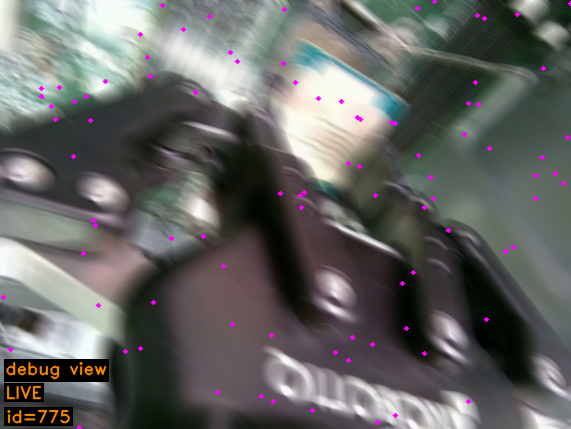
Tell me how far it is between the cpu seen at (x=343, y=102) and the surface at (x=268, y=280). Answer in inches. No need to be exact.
approx. 4 inches
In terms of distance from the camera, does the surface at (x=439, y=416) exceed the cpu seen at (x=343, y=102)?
no
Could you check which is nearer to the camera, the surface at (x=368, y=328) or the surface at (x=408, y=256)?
the surface at (x=368, y=328)
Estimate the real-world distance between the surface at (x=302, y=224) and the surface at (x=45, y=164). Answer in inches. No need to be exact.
approx. 2 inches
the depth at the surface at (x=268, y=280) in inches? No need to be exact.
approx. 3 inches
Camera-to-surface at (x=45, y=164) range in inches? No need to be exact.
approx. 3 inches
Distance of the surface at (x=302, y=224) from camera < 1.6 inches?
no
